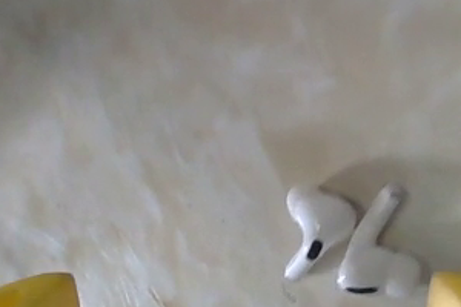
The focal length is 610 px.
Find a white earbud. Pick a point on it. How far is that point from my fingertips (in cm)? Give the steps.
Where the fingertips would meet: at (253, 303), depth ≈ 9.3 cm
White earbud: at (374, 269), depth ≈ 17.1 cm
Ahead = object depth - fingertip depth = 17.1 - 9.3 = 7.8 cm
Right of the fingertips ≈ 3.5 cm
Down from the fingertips ≈ 2.0 cm
Distance = √(ahead² + right² + down²) = √(7.8² + 3.5² + 2.0²) = 8.8 cm
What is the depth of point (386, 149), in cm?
18.3
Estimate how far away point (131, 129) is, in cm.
24.9
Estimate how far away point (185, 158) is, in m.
0.230
